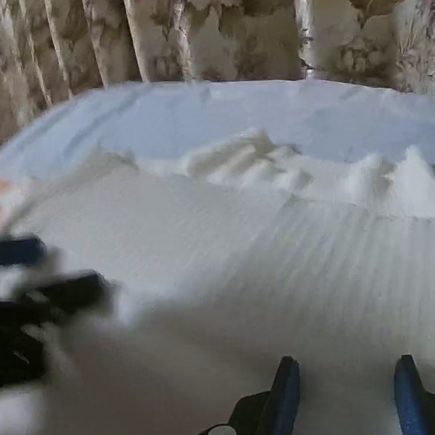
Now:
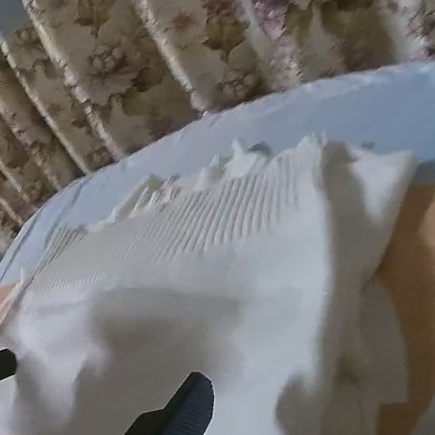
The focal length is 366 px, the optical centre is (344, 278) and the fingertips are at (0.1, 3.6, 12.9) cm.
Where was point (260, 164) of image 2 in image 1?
out of view
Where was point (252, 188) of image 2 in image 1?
out of view
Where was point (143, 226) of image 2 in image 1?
[260, 217]
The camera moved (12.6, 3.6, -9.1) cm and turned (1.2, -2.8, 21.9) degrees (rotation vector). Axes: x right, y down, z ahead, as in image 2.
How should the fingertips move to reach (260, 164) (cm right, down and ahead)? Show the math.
In image 1: out of view, so can't triangulate
Depth by eye ~ 28.6 cm
Right of the camera ~ -6.9 cm
Down from the camera ~ -9.4 cm
From the fingertips = (right, down, depth) - fingertips = (-6.9, -9.4, 28.6) - (0.1, 3.6, 12.9) = (-7.0, -13.0, 15.7) cm
Would the fingertips close on that exact spot? no
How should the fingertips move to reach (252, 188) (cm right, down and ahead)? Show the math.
In image 1: out of view, so can't triangulate
Depth by eye ~ 26.6 cm
Right of the camera ~ -7.0 cm
Down from the camera ~ -6.9 cm
From the fingertips = (right, down, depth) - fingertips = (-7.0, -6.9, 26.6) - (0.1, 3.6, 12.9) = (-7.1, -10.5, 13.7) cm
Would the fingertips close on that exact spot? no
